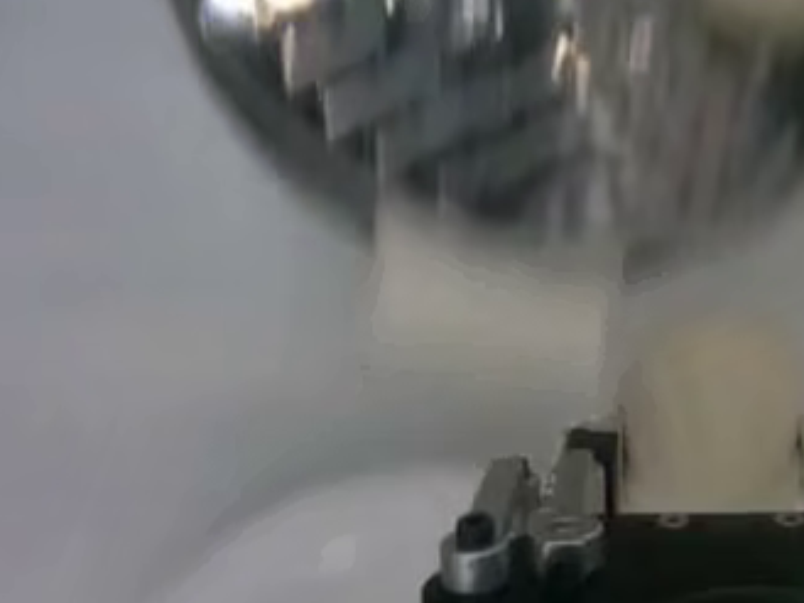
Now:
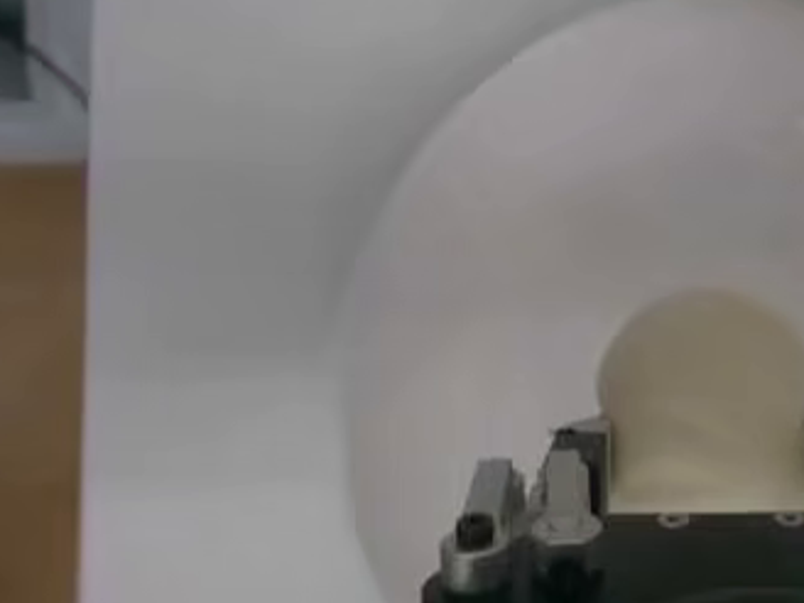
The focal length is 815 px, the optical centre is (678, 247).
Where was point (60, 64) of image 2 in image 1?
out of view
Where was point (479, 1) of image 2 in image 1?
[219, 458]
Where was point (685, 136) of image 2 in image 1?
[381, 562]
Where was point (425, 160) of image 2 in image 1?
[154, 598]
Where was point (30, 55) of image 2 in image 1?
out of view
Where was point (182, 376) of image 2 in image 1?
out of view
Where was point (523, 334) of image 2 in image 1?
out of view
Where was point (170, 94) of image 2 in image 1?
out of view
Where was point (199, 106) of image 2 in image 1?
out of view
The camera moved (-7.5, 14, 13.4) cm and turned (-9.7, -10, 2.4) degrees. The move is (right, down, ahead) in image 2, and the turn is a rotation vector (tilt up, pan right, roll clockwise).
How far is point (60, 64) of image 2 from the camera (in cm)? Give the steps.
Same point in image 1: out of view, so can't triangulate
Depth ~ 76.7 cm
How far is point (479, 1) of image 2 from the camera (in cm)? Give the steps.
Same point in image 1: (219, 458)
Lens distortion: small
Without the rotation = (219, 458) rotated by (9.7, 10, -2.4) degrees = (407, 319)
Parallax in y = 319 - 1 = 318 px
Pixels from centre = 319 - 247 = 72 px
Depth = (focal length * move down - pixels from centre * move ahead) / parallax = (815 * 14 - 72 * 13.4) / 318 = (11410 - 964.8) / 318 = 10445.2 / 318 = 32.8 cm
